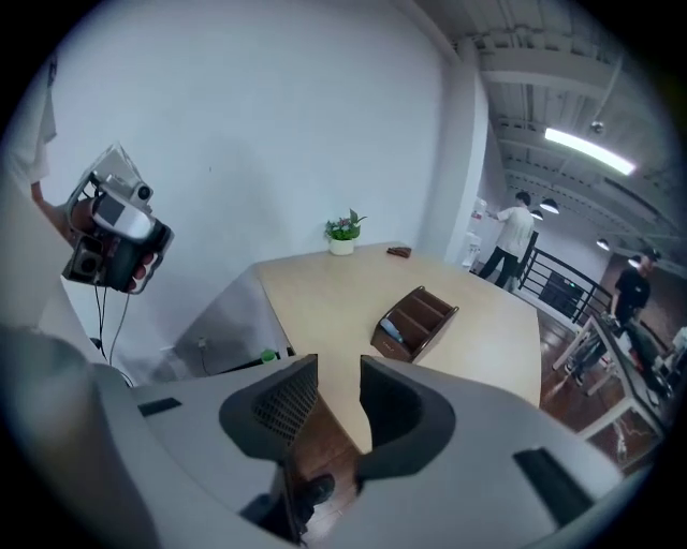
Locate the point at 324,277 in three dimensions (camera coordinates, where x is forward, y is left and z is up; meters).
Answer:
(0.580, 0.068, -0.009)

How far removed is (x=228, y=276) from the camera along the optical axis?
59.3 centimetres

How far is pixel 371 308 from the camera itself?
449mm

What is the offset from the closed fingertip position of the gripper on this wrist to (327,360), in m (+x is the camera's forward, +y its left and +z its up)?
(0.186, 0.024, -0.115)

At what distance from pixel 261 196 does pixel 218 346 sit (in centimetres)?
76.0

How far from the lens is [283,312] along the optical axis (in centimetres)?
39.9

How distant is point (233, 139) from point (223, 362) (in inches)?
41.70

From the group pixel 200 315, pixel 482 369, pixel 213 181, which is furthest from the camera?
pixel 200 315

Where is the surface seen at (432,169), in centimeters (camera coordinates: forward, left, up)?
(106.9, -71.0, 84.5)

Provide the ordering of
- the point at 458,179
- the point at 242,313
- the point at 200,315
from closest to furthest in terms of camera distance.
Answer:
the point at 200,315 < the point at 242,313 < the point at 458,179

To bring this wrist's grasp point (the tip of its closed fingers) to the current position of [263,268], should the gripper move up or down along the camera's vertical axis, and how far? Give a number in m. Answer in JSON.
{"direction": "up", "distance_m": 0.077}

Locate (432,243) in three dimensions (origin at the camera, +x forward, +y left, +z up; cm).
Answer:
(132.6, -78.9, 27.7)

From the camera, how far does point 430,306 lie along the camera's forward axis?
1.020ft

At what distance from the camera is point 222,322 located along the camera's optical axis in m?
0.643

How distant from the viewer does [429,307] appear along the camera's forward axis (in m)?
0.306

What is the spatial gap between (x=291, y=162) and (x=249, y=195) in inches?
8.39

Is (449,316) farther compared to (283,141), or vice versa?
(283,141)

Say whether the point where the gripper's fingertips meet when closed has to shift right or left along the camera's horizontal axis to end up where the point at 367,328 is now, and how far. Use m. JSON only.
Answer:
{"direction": "right", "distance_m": 0.065}

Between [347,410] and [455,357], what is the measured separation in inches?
10.77

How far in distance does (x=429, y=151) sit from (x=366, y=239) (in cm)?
88.8

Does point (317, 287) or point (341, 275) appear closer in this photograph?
point (317, 287)

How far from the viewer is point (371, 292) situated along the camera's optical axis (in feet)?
1.709

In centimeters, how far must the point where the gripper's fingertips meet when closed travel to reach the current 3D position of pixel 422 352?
23.2

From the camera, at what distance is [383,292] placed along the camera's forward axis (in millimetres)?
527

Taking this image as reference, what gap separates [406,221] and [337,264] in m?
0.768

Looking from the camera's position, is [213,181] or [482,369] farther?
[213,181]

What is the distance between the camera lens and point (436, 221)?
1.249m
